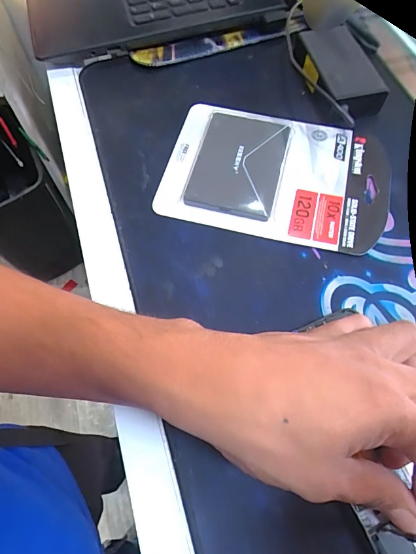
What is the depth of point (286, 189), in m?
0.296
